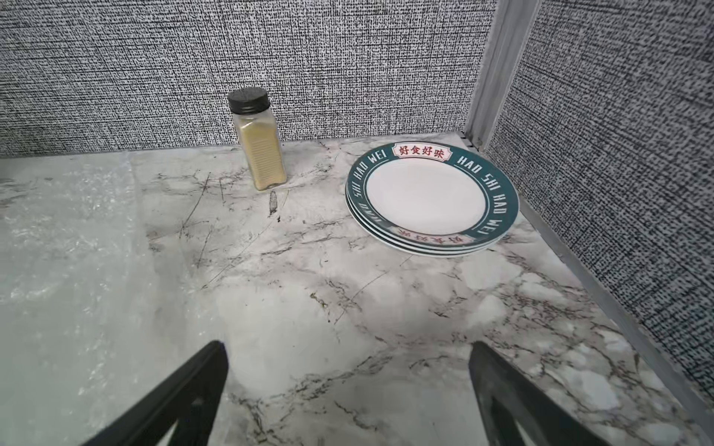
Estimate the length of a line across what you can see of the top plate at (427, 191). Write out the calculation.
Real size: about 17.9 cm
Edge pixels: (348, 176), (517, 213)
Size in pixels = sqrt((517 - 348)^2 + (213 - 176)^2) = 173 px
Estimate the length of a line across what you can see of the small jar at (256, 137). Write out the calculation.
Real size: about 4.3 cm
Edge pixels: (239, 142), (277, 131)
Size in pixels = sqrt((277 - 239)^2 + (142 - 131)^2) = 40 px
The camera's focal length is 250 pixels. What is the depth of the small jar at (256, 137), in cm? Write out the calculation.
Distance from the camera = focal length * real size / size in pixels = 250 * 4.3 / 40 = 26.9 cm
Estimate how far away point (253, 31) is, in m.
0.372
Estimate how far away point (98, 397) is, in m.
0.170
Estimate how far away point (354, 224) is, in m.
0.287
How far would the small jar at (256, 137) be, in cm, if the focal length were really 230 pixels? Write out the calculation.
Distance from the camera = focal length * real size / size in pixels = 230 * 4.3 / 40 = 24.7 cm
